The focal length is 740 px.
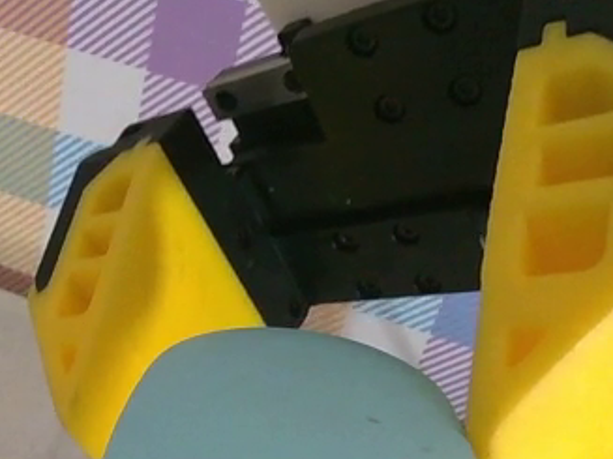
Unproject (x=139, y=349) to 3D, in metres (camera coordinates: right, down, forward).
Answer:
(-0.031, 0.022, 0.135)

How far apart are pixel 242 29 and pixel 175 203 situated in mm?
595

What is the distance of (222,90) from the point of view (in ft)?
0.579

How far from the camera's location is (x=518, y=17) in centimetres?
13.4

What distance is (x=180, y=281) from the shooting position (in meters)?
0.148

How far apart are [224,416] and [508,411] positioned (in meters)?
0.033

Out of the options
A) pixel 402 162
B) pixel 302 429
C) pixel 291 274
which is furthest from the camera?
pixel 291 274

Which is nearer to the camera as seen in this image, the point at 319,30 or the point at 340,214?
the point at 319,30

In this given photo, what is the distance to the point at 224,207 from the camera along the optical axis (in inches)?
6.53

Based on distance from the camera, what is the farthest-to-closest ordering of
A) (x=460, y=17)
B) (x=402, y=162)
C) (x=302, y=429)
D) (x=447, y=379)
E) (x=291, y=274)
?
(x=447, y=379) > (x=291, y=274) > (x=402, y=162) > (x=460, y=17) > (x=302, y=429)

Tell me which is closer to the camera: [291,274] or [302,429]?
[302,429]

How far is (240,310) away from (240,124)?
4.5cm

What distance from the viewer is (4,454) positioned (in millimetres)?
542

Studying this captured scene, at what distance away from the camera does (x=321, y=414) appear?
3.10 inches

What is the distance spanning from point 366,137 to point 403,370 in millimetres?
78

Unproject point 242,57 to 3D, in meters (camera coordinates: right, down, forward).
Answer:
(-0.062, -0.165, 0.724)

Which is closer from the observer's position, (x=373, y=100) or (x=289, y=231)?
(x=373, y=100)

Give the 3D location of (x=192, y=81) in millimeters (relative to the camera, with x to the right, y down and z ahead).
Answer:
(-114, -146, 741)

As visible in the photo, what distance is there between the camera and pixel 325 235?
0.176m

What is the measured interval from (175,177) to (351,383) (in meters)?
0.080

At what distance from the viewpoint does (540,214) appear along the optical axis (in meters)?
0.096

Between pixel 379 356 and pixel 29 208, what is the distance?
79.7 centimetres

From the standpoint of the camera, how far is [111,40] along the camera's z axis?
74.7 centimetres
